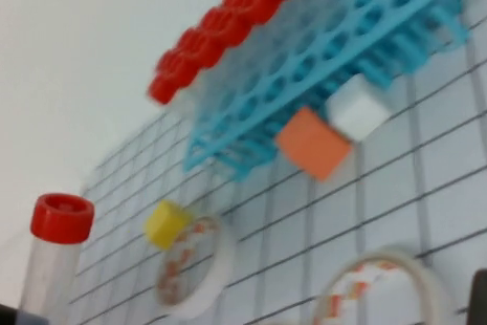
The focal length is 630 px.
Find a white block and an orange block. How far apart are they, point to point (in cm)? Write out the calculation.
White block: at (358, 110), depth ≈ 40.9 cm
Orange block: at (313, 147), depth ≈ 42.2 cm
Gap in the image plane ≈ 3.7 cm
Depth gap = 42.2 - 40.9 = 1.3 cm
Total distance = √(gap in the image plane² + depth gap²) = √(3.7² + 1.3²) = 3.9 cm
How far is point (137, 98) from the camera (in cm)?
80.3
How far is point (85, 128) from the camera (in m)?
0.857
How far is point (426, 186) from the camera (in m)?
0.356
